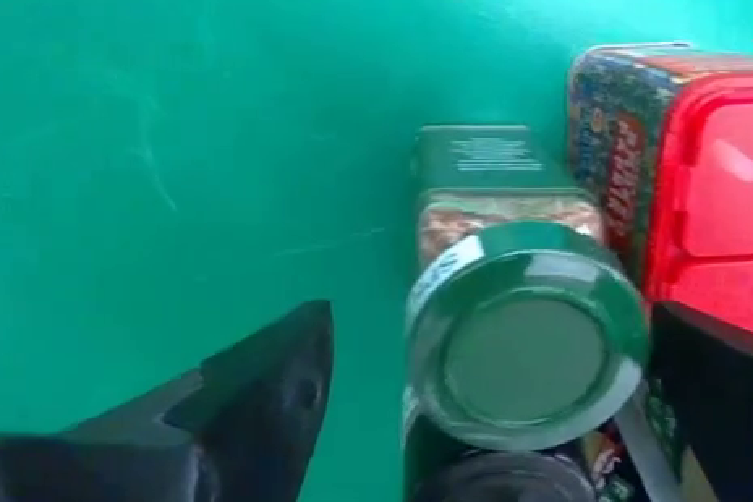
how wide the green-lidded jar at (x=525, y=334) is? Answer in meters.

Around 0.045 m across.

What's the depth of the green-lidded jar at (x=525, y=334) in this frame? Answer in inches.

3.7 in or so.

